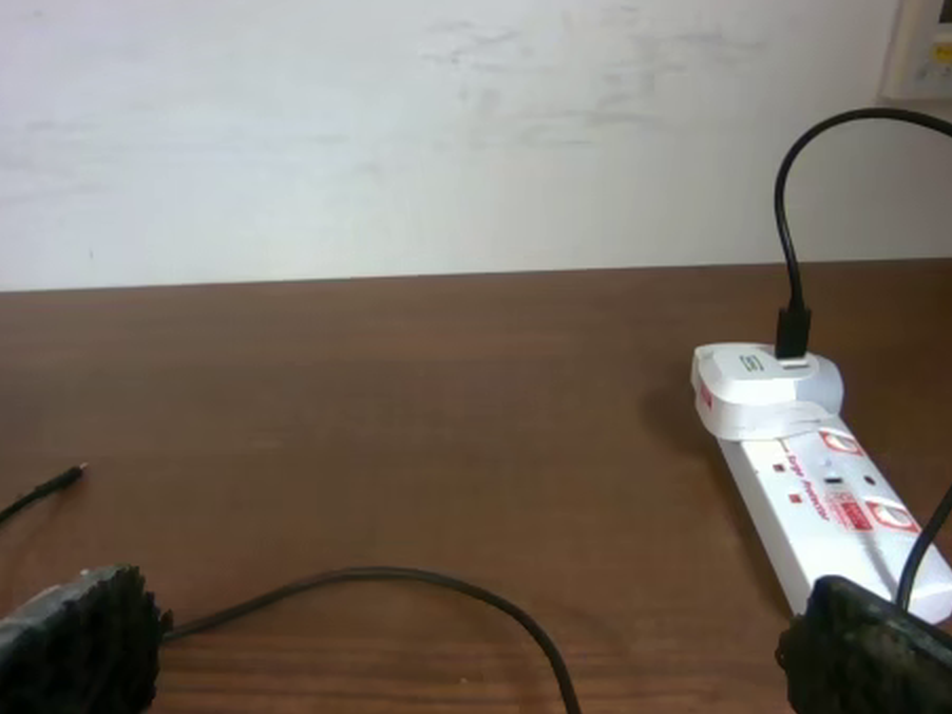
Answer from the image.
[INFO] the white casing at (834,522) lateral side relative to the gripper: right
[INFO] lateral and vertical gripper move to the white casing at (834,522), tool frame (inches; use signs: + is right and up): 6.2, -4.9
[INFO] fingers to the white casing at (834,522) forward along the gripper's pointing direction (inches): 6.9
